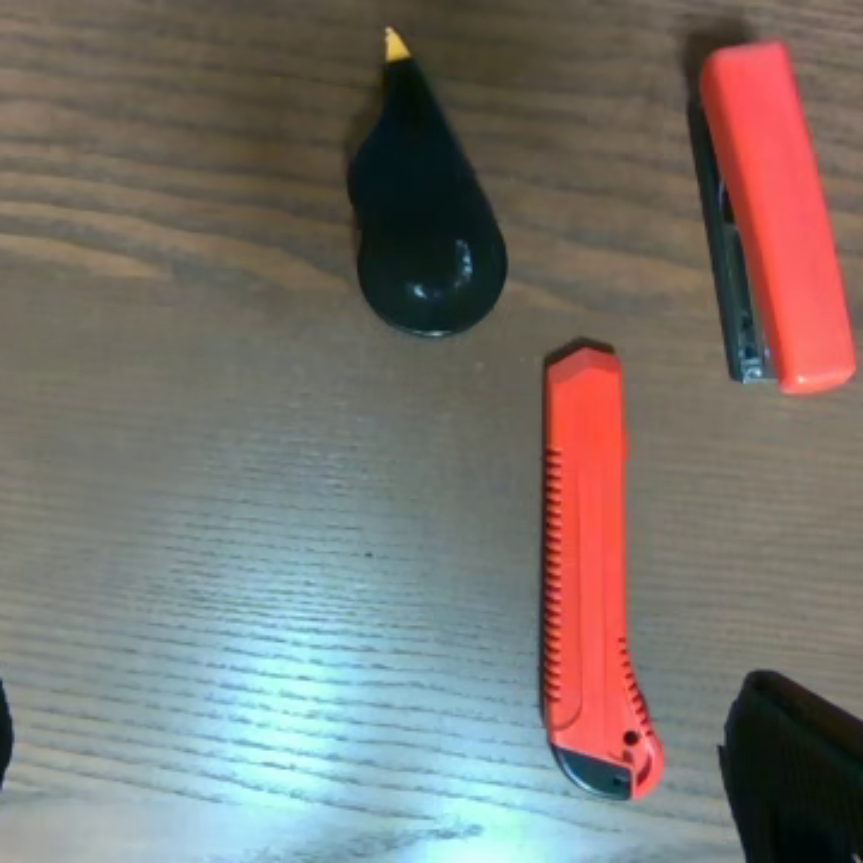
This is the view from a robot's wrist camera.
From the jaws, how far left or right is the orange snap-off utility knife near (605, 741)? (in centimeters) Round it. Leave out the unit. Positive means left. -8
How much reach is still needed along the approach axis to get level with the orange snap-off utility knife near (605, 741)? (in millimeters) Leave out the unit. 113
